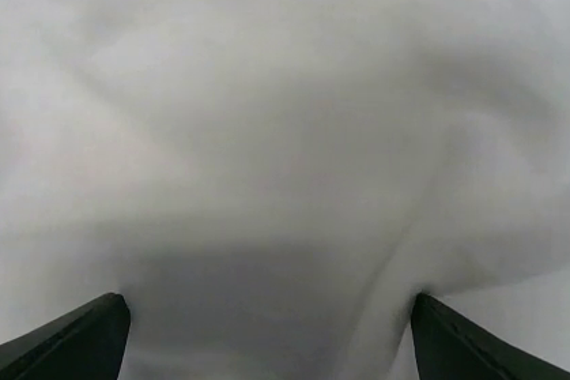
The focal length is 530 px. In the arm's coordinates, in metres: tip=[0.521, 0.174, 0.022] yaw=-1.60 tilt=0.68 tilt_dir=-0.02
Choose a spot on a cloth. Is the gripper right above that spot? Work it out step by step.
Cloth: at (265, 125)
Going straight down, the gripper lands at: (269, 308)
Offset right in the picture ≈ 0.000 m
Offset up in the picture ≈ 0.050 m
Picture right, in the arm's axes = (cos(yaw), sin(yaw)) = (cos(-1.60), sin(-1.60)) = (-0.029, -1.000)
Picture up, in the arm's axes = (-sin(yaw), cos(yaw)) = (1.000, -0.029)
Move = offset right × picture right + offset up × picture up = 0.000 × (-0.029, -1.000) + 0.050 × (1.000, -0.029) = (0.050, -0.001) m
New position = tip + move = (0.521, 0.174) + (0.050, -0.001) = (0.571, 0.173) m
Distance to move = √(0.050² + (-0.001)²) = 0.050 m
Lined up (within 0.02 m)? 0.050 ≥ 0.02, so no
